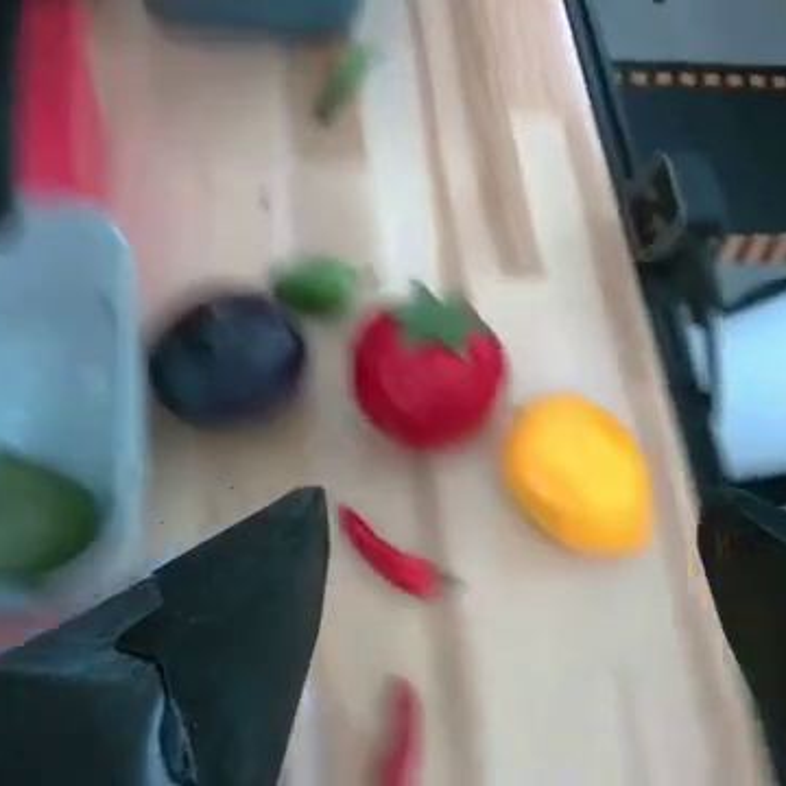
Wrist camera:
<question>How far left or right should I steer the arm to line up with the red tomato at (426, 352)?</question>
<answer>2.0 cm left.</answer>
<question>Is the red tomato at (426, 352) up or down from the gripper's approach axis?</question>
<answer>Down.</answer>
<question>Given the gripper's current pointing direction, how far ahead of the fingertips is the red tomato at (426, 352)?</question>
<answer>17.5 cm.</answer>
